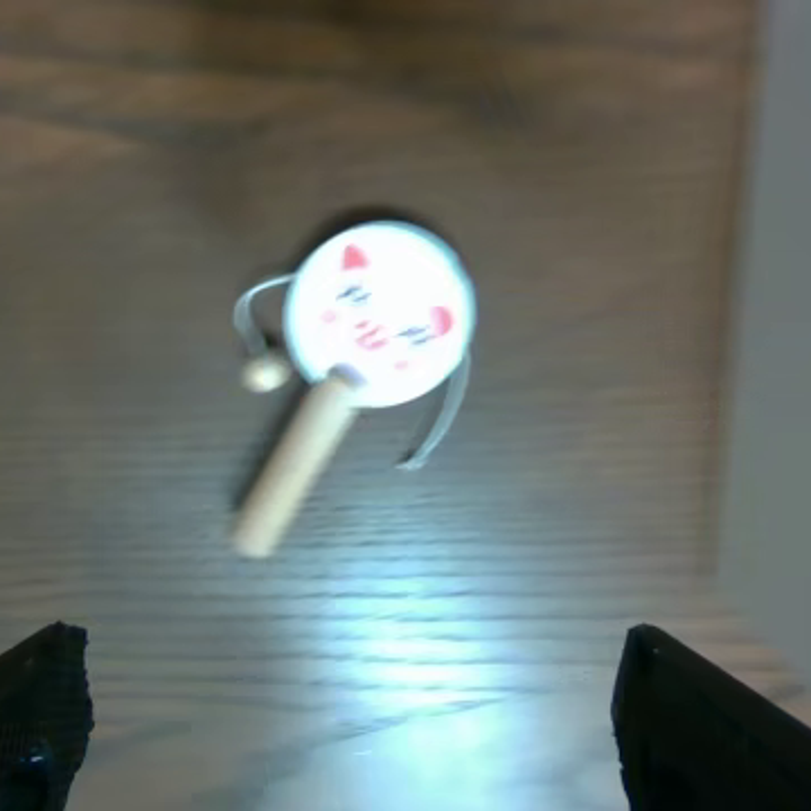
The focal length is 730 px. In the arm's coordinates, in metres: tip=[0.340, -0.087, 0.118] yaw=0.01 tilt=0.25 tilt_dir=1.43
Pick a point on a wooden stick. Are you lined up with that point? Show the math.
Wooden stick: pixel (293, 469)
Spot straight below the gripper: (325, 439)
Gap right in the picture: about -0.009 m
Gap up in the picture: about -0.010 m
Picture right, in the arm's axes = (cos(yaw), sin(yaw)) = (cos(0.01), sin(0.01)) = (1.000, 0.010)
Picture up, in the arm's axes = (-sin(yaw), cos(yaw)) = (-0.010, 1.000)
Move = gap right * picture right + gap up * picture up = -0.009 * (1.000, 0.010) + (-0.010) * (-0.010, 1.000) = (-0.009, -0.010) m
Goal = tip + move = (0.340, -0.087) + (-0.009, -0.010) = (0.331, -0.097) m
Length of the move = sqrt((-0.009)^2 + (-0.010)^2) = 0.013 m
Lined up (within 0.02 m)? 0.013 < 0.02, so yes
